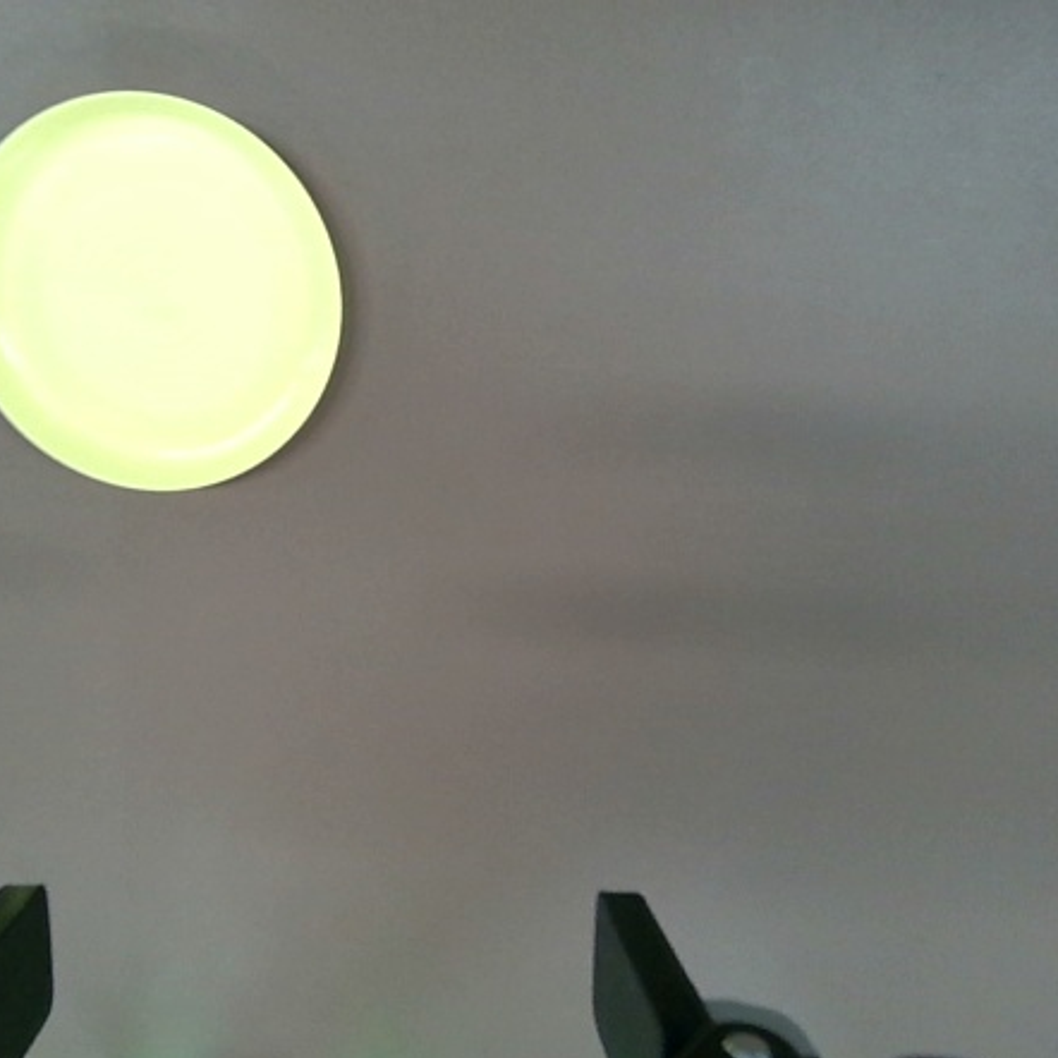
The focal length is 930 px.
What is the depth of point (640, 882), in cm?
60.4
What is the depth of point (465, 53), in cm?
42.2
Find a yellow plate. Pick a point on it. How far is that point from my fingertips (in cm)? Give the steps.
Where the fingertips would meet: at (332, 915), depth ≈ 16.4 cm
Yellow plate: at (144, 274), depth ≈ 45.4 cm
Ahead = object depth - fingertip depth = 45.4 - 16.4 = 29.0 cm
Right of the fingertips ≈ -11.1 cm
Down from the fingertips ≈ -20.9 cm
Straight-line distance = sqrt(ahead^2 + right^2 + down^2) = sqrt(29.0^2 + (-11.1)^2 + (-20.9)^2) = 37.4 cm
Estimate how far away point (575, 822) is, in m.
0.58
